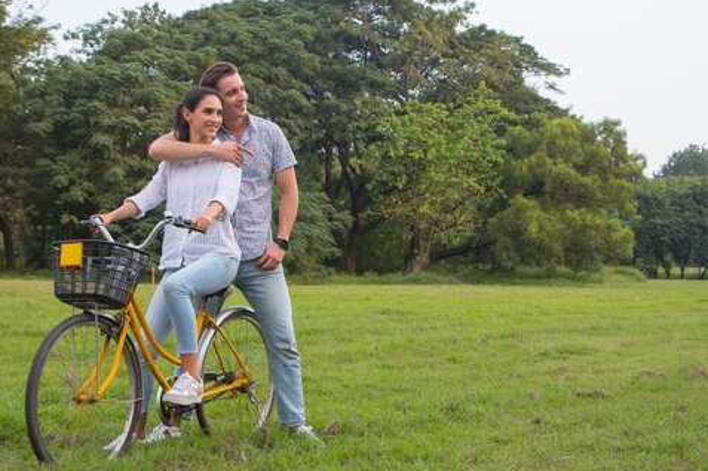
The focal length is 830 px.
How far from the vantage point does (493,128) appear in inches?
1289

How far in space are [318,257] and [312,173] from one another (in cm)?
553

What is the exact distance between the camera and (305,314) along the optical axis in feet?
39.3

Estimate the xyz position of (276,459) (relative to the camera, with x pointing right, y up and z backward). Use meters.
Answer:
(-0.39, -1.14, -4.24)

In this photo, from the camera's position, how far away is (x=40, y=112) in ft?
80.2

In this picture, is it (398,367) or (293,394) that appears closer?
(293,394)

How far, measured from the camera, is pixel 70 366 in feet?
13.1

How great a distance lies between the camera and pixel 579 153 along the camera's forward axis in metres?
31.8

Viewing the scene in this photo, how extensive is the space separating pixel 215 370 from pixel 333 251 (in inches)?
908

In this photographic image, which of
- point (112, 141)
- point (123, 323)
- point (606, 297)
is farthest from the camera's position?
point (112, 141)

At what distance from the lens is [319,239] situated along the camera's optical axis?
2721 cm

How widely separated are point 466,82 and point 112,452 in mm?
29657

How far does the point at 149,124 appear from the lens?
77.9 feet

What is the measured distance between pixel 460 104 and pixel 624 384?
25943 millimetres

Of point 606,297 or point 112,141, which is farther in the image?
point 112,141

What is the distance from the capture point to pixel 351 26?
31198 mm

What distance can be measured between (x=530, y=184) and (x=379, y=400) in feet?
89.0

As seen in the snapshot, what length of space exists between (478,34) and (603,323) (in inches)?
954

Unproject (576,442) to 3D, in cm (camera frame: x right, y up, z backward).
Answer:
(127, -118, -483)

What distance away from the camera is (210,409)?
5.31 meters

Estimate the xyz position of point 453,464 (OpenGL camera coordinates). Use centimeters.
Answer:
(51, -117, -430)

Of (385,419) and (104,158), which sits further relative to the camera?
(104,158)

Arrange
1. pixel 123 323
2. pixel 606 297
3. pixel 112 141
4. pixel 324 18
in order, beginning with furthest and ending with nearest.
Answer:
pixel 324 18
pixel 112 141
pixel 606 297
pixel 123 323
